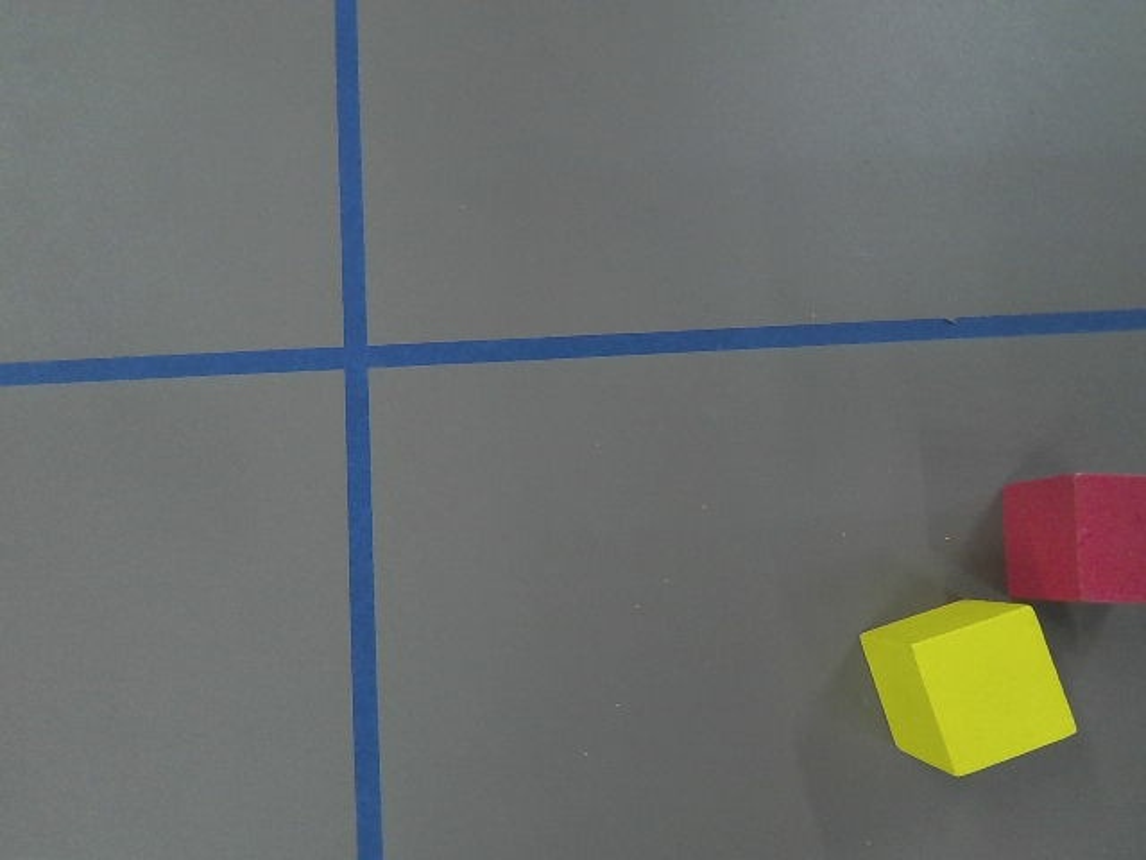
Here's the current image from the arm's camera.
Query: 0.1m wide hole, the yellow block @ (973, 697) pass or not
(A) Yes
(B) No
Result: (A)
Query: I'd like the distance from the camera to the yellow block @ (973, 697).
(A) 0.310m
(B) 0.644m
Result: (A)
